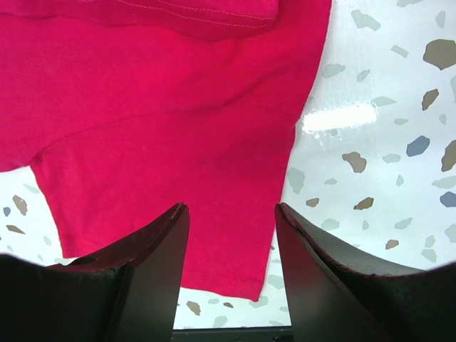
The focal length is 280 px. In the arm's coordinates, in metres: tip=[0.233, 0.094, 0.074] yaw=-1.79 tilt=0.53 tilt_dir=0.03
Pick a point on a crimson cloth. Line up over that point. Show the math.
Crimson cloth: at (137, 119)
Going straight down, the gripper lands at: (244, 168)
Offset right in the picture ~ -0.078 m
Offset up in the picture ~ 0.036 m
Picture right, in the arm's axes = (cos(yaw), sin(yaw)) = (cos(-1.79), sin(-1.79)) = (-0.217, -0.976)
Picture up, in the arm's axes = (-sin(yaw), cos(yaw)) = (0.976, -0.217)
Move = offset right * picture right + offset up * picture up = -0.078 * (-0.217, -0.976) + 0.036 * (0.976, -0.217) = (0.052, 0.068) m
New position = tip + move = (0.233, 0.094) + (0.052, 0.068) = (0.285, 0.162) m
Distance to move = sqrt(0.052**2 + 0.068**2) = 0.086 m
Lined up before moving (within 0.02 m)? 0.086 >= 0.02, so no
